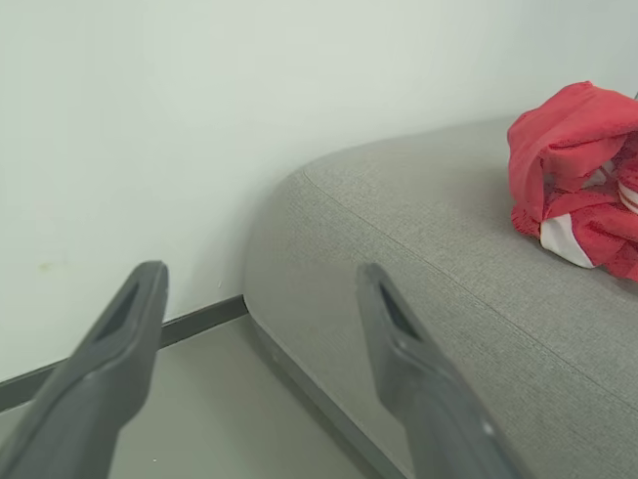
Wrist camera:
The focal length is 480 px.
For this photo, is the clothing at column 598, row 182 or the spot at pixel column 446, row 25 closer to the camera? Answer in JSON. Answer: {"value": "clothing at column 598, row 182"}
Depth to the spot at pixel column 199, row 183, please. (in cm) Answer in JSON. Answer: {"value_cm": 60.0}
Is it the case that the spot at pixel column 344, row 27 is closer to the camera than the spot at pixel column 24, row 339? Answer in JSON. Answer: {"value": false}
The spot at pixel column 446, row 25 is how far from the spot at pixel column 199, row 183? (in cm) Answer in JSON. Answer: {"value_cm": 45.9}
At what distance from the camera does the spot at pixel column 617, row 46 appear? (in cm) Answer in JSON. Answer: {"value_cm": 124.6}
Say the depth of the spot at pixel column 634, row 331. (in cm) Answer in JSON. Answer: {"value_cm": 43.8}
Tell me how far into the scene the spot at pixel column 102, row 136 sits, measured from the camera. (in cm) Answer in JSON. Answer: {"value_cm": 47.2}
